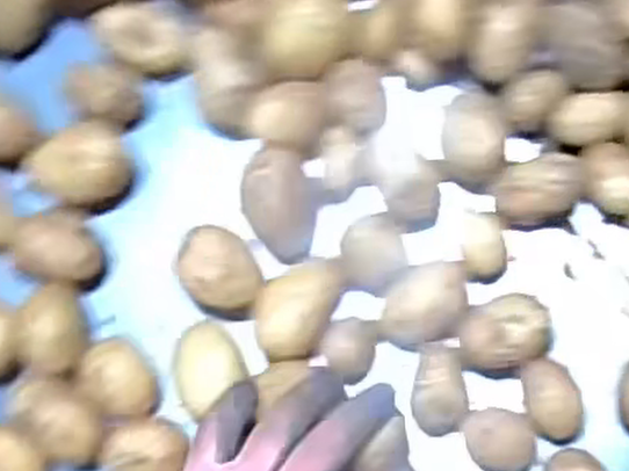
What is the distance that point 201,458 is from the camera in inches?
18.38

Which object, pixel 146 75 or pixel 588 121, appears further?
pixel 146 75

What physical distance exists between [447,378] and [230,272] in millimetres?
131

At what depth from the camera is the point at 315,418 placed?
18.47 inches

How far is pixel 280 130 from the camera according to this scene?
1.750ft

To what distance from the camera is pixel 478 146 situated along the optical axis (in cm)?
49.7

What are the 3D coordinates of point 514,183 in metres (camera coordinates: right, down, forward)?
(0.110, -0.029, 0.500)

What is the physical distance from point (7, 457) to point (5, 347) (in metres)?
0.06

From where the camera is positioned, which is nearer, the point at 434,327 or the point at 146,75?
the point at 434,327

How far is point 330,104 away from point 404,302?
12.2cm

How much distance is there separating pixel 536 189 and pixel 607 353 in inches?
4.16

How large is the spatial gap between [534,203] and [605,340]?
0.09 meters

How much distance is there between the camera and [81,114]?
0.55m

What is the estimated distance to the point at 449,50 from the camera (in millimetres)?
521

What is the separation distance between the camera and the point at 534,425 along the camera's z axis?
0.51 m

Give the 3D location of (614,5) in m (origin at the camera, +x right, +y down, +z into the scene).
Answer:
(0.161, -0.124, 0.487)

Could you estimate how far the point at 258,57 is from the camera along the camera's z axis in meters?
0.54

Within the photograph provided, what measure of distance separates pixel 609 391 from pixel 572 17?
0.21 m

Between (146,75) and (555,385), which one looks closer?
(555,385)

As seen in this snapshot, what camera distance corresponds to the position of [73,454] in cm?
50.8

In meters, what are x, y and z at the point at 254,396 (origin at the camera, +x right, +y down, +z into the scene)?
(-0.031, 0.086, 0.496)
